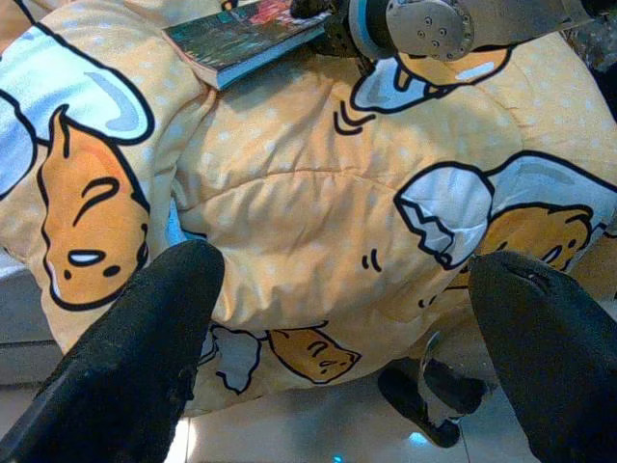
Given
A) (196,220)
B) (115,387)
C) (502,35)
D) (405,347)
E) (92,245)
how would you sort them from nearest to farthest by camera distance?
(115,387)
(502,35)
(92,245)
(196,220)
(405,347)

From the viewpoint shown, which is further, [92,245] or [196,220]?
[196,220]

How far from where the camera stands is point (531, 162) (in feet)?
1.290

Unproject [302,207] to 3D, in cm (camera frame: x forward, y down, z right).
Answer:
(37.7, -2.4, -1.4)

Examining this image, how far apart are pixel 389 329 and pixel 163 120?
369 millimetres

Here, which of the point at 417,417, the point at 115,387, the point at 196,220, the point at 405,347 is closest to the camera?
the point at 115,387

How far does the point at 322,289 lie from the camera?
403mm

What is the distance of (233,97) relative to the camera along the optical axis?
0.387 metres

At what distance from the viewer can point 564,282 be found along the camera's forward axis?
0.077 meters

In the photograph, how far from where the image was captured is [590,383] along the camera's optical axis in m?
0.061

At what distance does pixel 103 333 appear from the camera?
63mm

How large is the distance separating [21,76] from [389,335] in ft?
1.603

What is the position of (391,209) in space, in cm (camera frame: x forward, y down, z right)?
(38.4, -2.3, 7.3)

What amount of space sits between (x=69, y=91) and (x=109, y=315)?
1.126 feet

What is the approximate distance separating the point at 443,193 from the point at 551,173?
116mm

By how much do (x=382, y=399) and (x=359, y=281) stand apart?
0.522 meters

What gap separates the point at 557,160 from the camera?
1.302 ft

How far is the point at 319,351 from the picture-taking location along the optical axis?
59.0 cm

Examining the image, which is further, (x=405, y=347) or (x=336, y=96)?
(x=405, y=347)

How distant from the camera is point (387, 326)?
0.515 metres

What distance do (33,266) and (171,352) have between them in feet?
1.146

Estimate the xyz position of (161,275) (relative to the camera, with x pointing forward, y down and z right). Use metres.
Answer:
(0.076, 0.008, -0.030)

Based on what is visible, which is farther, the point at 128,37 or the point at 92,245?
the point at 128,37
